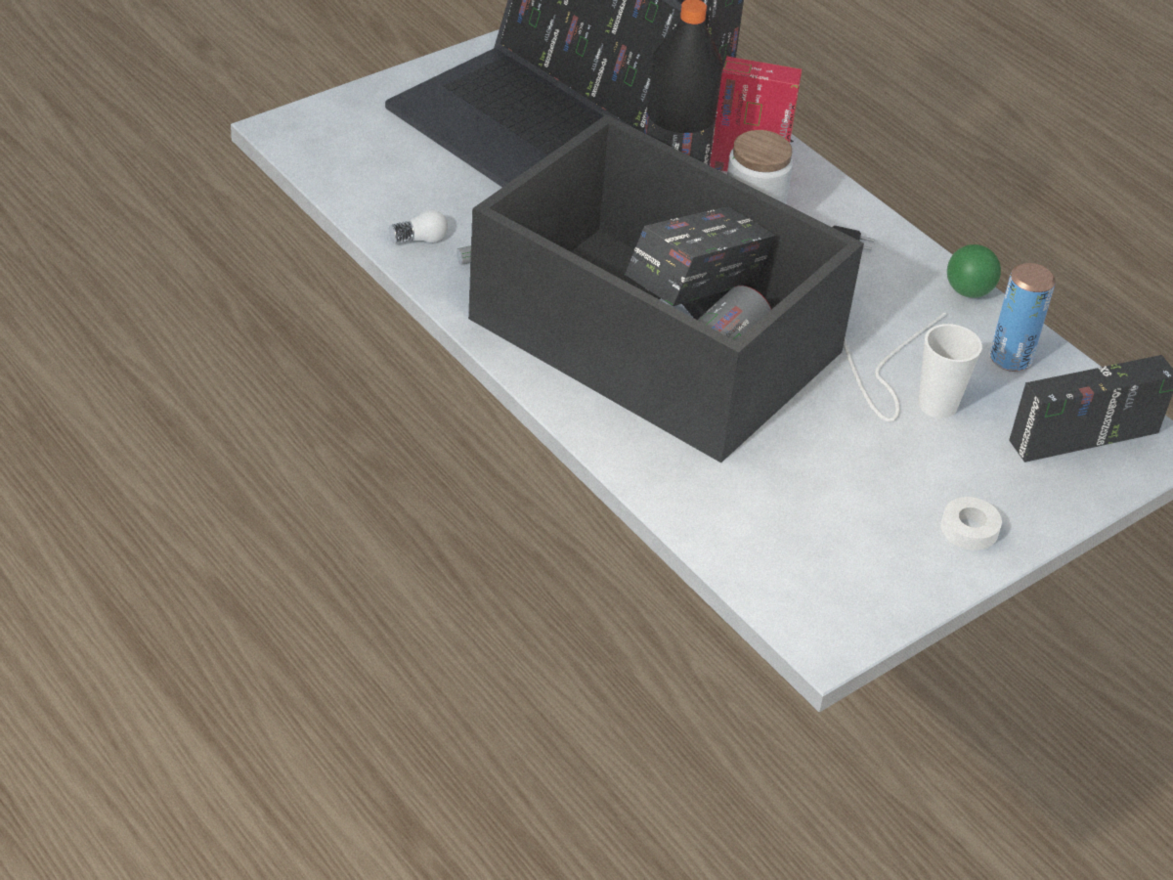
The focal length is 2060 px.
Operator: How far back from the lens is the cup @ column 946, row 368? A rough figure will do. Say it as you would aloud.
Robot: Eight feet
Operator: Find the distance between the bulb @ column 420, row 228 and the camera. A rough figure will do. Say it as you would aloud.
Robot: Nine feet
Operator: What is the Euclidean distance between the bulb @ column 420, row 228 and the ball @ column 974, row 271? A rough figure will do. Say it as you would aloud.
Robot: Two feet
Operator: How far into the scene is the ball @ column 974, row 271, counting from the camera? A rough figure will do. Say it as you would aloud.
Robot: Eight feet
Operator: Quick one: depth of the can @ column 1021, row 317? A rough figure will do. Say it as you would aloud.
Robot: Eight feet
